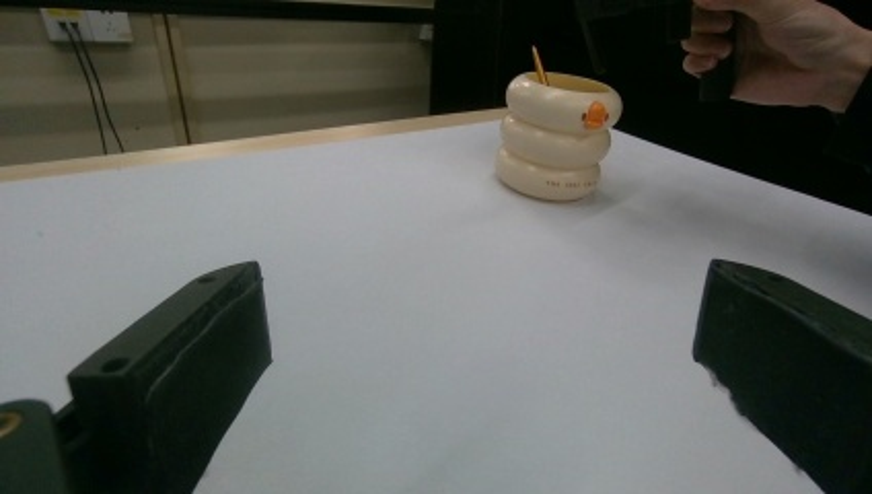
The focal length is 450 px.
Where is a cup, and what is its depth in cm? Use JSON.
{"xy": [564, 114], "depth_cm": 36.1}
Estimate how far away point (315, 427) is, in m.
0.19
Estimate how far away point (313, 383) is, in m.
0.21
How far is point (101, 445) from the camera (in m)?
0.06
